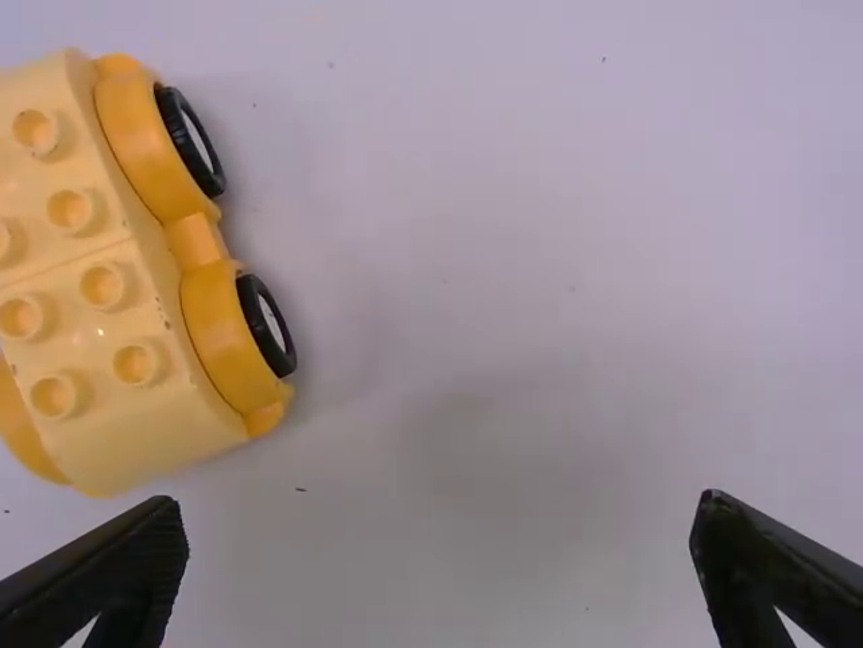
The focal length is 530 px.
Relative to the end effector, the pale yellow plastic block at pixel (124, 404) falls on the left.
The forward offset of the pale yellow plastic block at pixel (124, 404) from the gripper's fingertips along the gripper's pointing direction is 1.6 cm.
